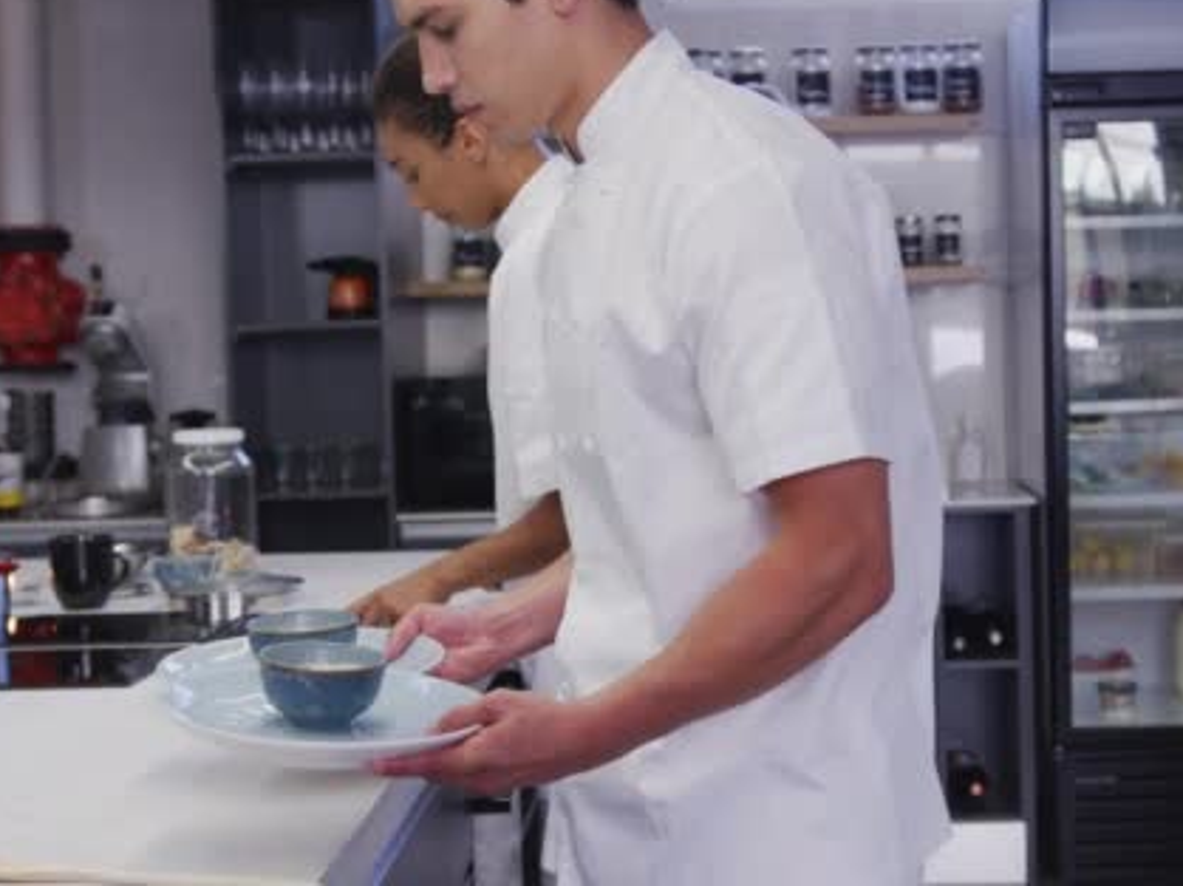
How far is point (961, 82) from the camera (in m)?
4.500
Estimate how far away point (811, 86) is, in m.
4.535
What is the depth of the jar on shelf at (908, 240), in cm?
454.3
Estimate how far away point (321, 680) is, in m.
1.283
